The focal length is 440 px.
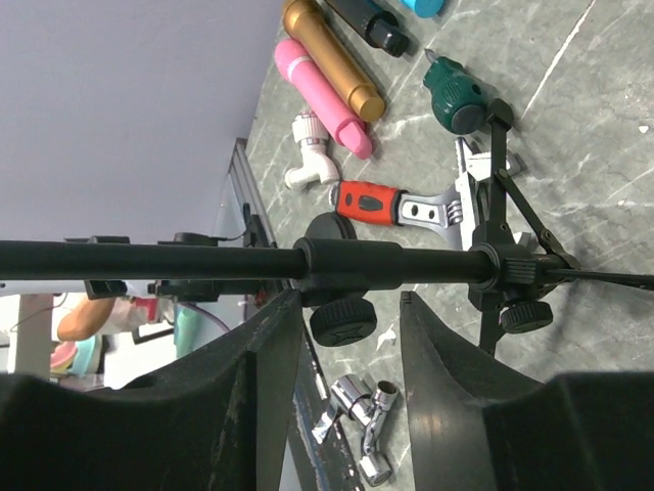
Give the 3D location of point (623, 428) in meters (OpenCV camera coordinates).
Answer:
(0.021, 0.013, 0.029)

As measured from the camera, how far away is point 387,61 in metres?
0.40

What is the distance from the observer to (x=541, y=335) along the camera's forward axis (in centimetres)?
24.2

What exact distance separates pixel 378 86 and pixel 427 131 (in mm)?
94

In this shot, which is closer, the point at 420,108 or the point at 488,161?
the point at 488,161

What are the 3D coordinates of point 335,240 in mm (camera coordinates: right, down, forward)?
(3, -2, 156)

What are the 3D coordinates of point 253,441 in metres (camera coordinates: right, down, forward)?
(-0.014, 0.037, 0.086)

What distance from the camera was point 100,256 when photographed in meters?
0.13

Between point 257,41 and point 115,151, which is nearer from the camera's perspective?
point 257,41

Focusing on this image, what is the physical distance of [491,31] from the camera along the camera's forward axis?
0.29m

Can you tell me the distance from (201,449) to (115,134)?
0.80 metres

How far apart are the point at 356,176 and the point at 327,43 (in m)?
0.14

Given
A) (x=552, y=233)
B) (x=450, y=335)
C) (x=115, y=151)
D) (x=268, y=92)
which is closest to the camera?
(x=450, y=335)

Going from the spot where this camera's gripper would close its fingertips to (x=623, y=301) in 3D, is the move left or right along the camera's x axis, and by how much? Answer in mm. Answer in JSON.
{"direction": "right", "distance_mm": 136}

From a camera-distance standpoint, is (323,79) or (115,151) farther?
(115,151)

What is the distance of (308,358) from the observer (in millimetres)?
518

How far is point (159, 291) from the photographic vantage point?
544mm

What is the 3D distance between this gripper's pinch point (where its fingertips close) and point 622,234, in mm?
148

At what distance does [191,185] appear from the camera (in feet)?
2.83

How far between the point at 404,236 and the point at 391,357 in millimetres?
102

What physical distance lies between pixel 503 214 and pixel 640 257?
66 mm

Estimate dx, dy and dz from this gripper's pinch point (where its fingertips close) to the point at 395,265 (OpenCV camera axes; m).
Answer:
(0.018, -0.011, 0.012)

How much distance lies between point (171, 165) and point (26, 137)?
0.692 feet

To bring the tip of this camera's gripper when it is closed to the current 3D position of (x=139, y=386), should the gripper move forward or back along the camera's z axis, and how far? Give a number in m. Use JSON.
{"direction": "back", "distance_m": 0.077}

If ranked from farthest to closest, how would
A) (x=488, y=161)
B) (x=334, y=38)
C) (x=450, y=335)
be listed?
(x=334, y=38)
(x=488, y=161)
(x=450, y=335)

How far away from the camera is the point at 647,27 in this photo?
0.643ft

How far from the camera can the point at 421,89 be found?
0.35 m
